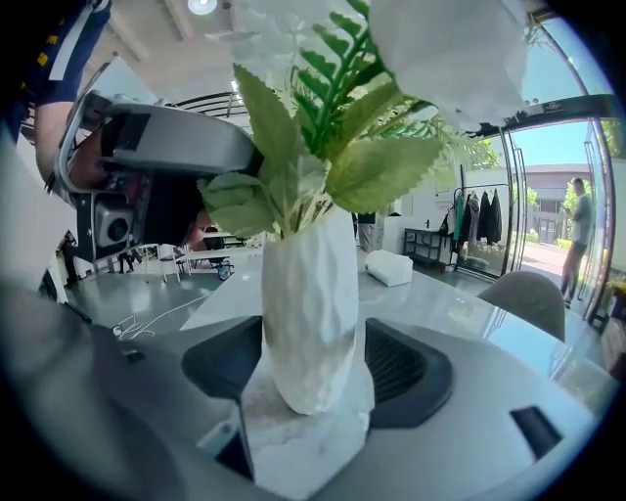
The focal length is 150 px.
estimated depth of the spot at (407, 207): 9 feet
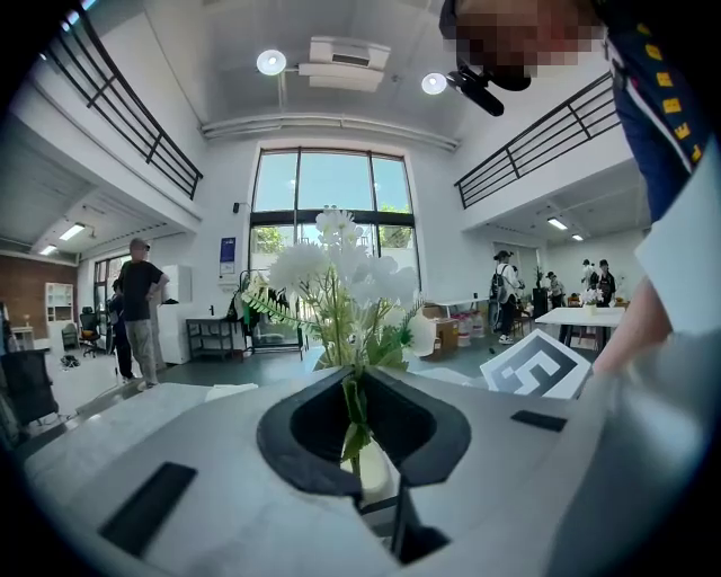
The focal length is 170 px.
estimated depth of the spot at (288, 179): 9 feet
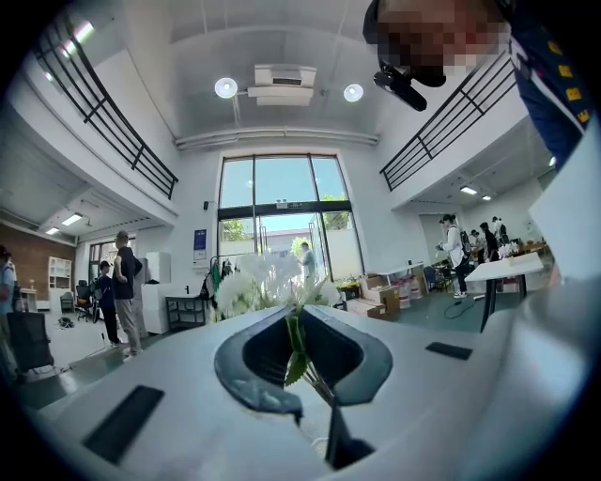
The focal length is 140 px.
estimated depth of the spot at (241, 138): 10 feet
